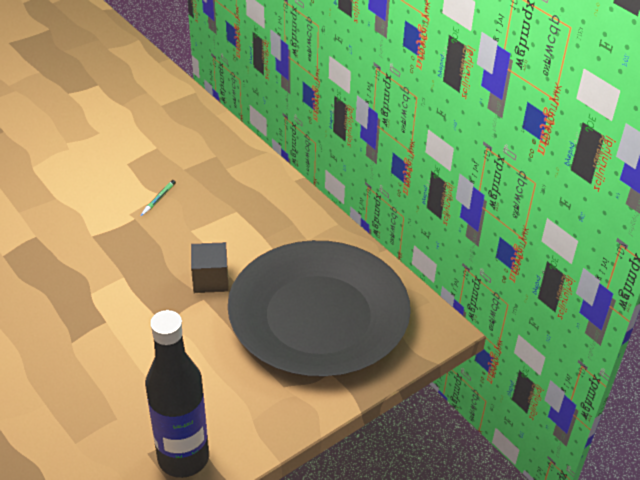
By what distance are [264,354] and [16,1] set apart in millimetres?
988

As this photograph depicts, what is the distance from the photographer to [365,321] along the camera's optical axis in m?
1.288

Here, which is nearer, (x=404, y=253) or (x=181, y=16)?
(x=404, y=253)

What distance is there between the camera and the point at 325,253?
135.9 cm

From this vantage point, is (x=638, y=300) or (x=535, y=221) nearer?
(x=638, y=300)

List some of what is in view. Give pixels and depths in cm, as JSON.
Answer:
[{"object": "cube", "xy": [209, 267], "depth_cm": 129.2}, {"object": "pen", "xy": [159, 196], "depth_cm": 144.9}]

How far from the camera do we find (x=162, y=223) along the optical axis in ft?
4.656

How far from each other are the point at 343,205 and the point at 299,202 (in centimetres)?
69.4

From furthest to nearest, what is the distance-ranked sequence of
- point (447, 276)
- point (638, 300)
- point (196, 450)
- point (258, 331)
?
point (447, 276) > point (638, 300) > point (258, 331) > point (196, 450)

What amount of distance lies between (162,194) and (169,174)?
54 mm

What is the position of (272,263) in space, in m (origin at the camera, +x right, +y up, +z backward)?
(-0.064, -0.032, -1.342)

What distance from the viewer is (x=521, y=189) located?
1.639 meters

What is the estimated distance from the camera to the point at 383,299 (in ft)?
4.289

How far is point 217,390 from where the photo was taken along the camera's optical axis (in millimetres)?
1207

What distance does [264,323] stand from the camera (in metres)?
1.279

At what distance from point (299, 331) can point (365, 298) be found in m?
0.105

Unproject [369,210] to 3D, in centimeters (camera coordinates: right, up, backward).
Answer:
(10.3, 6.2, -206.7)

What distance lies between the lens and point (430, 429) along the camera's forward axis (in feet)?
6.829
